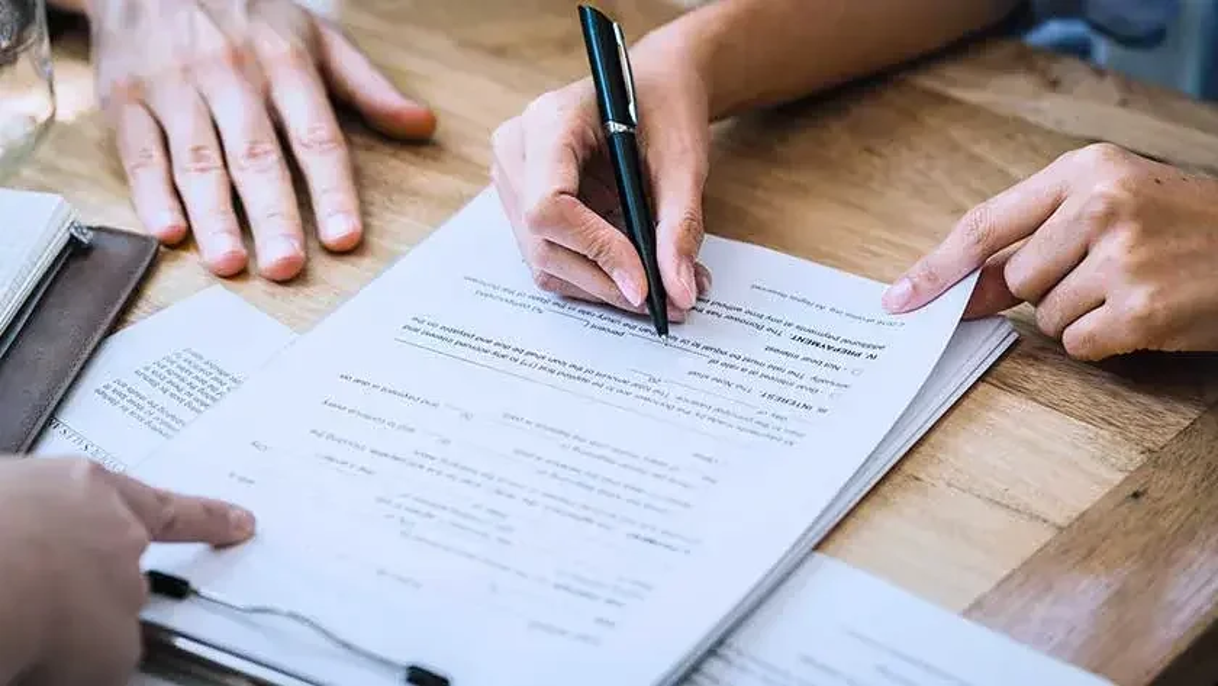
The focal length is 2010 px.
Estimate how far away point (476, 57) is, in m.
1.06
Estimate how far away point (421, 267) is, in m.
0.90
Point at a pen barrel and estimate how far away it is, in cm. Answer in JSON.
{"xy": [638, 213], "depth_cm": 85.5}
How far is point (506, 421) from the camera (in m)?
0.80
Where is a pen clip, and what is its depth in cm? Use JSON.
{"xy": [627, 73], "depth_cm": 89.2}
